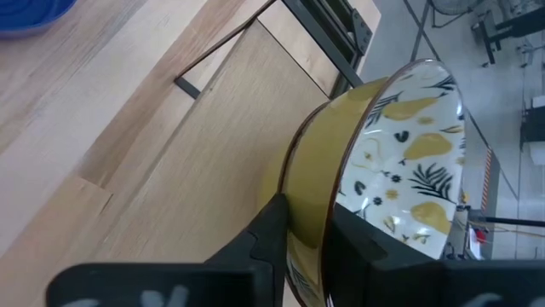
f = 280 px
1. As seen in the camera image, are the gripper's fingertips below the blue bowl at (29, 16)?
Yes.
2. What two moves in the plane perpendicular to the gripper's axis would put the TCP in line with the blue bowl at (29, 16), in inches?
Aligning the claw with the blue bowl at (29, 16) in the end effector's frame takes 8.2 inches to the left and 3.2 inches up.
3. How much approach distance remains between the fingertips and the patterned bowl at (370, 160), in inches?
It's 2.2 inches.
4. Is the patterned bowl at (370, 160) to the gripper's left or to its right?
Right, as far as I can tell.
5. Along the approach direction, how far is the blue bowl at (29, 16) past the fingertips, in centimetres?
Roughly 15.2 centimetres.
